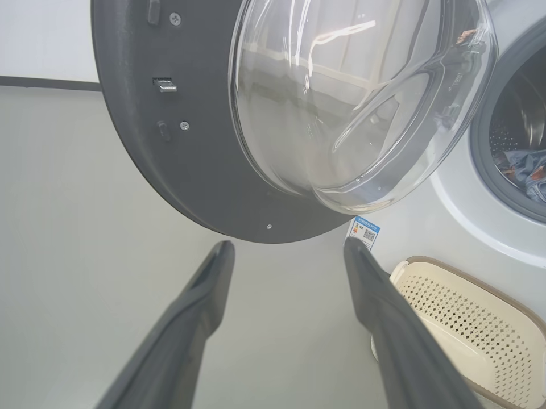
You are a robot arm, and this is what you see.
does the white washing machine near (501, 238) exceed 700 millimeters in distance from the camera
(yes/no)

no

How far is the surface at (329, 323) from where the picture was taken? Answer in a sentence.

Its depth is about 553 millimeters.

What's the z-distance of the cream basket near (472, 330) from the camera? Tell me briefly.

Close to 526 millimeters.

